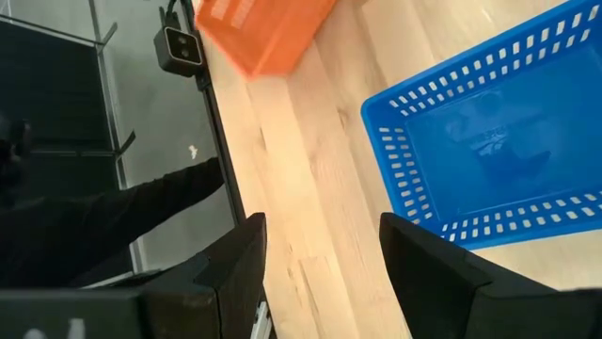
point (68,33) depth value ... 214 cm
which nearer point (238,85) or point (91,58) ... point (238,85)
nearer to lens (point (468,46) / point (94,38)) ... point (468,46)
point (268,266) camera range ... 34 cm
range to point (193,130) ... 159 cm
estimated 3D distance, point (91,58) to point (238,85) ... 223 cm
